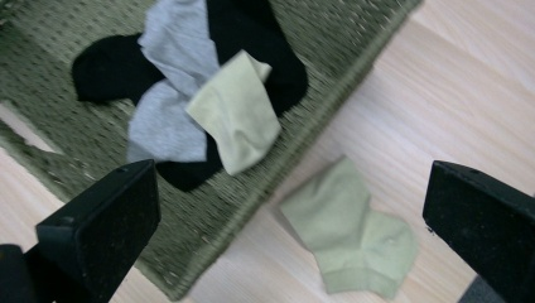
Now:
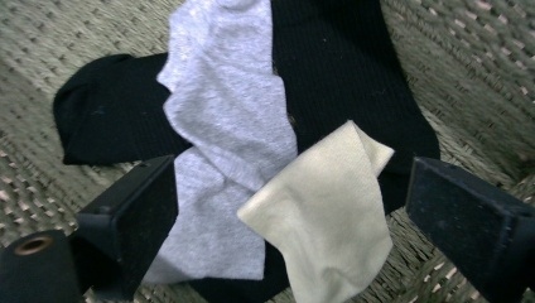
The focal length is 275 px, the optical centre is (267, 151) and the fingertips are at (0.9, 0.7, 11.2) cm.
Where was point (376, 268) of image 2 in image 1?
[269, 139]
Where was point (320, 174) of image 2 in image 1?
[229, 80]
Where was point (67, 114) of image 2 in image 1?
[81, 72]
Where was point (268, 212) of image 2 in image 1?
[203, 106]
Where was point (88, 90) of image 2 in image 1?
[95, 56]
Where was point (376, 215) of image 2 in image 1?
[265, 103]
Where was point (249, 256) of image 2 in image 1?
[195, 145]
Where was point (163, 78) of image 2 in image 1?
[140, 40]
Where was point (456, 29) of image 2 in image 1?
[308, 9]
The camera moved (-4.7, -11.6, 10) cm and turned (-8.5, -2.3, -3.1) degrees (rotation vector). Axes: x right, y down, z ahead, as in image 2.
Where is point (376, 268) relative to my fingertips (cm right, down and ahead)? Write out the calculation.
Same point in image 1: (269, 139)
Lens distortion: small
With the camera's turn undone = (269, 139) rotated by (8.5, 2.3, 3.1) degrees = (282, 98)
Shift in y = 98 - 268 = -170 px
Pixels from centre = 98 - 151 = -53 px
Depth = (focal length · move down - pixels from centre · move ahead) / shift = (275 · (-11.6) - (-53) · 10) / (-170) = (-3190 - (-530)) / (-170) = -2660 / (-170) = 15.6 cm
Right of the camera = (x - centre x) · depth / focal length = (376 - 267) · 15.6 / 275 = 6.2 cm
Down from the camera = (y - centre y) · depth / focal length = (268 - 151) · 15.6 / 275 = 6.6 cm
From the fingertips = (right, down, depth) - fingertips = (6.2, 6.6, 15.6) - (0.9, 0.7, 11.2) = (5.3, 5.9, 4.4) cm
Would closing now pinch that exact spot? no
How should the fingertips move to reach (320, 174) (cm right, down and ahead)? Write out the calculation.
Same point in image 1: (229, 80)
Lens distortion: small
With the camera's turn undone = (229, 80) rotated by (8.5, 2.3, 3.1) degrees = (244, 33)
Shift in y = 33 - 174 = -141 px
Pixels from centre = 33 - 151 = -118 px
Depth = (focal length · move down - pixels from centre · move ahead) / shift = (275 · (-11.6) - (-118) · 10) / (-141) = (-3190 - (-1180)) / (-141) = -2010 / (-141) = 14.3 cm
Right of the camera = (x - centre x) · depth / focal length = (320 - 267) · 14.3 / 275 = 2.8 cm
Down from the camera = (y - centre y) · depth / focal length = (174 - 151) · 14.3 / 275 = 1.2 cm
From the fingertips = (right, down, depth) - fingertips = (2.8, 1.2, 14.3) - (0.9, 0.7, 11.2) = (1.9, 0.5, 3.1) cm
Would closing now pinch that exact spot? no
